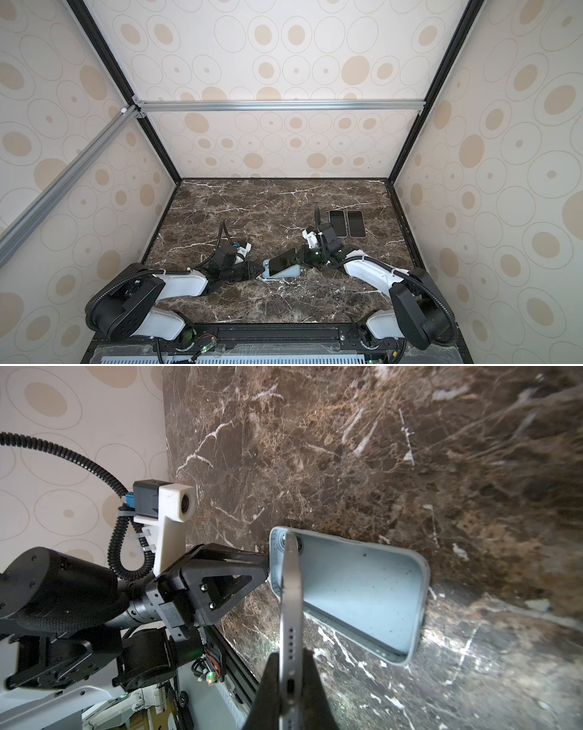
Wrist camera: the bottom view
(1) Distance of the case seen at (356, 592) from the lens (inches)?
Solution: Approximately 6 in
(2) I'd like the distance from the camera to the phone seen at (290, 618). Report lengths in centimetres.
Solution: Approximately 7 cm
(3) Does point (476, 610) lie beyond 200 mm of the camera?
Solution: No
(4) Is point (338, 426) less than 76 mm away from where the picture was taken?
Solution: No
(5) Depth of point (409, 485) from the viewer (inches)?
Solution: Approximately 5 in
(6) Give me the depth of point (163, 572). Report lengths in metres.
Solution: Approximately 0.20 m
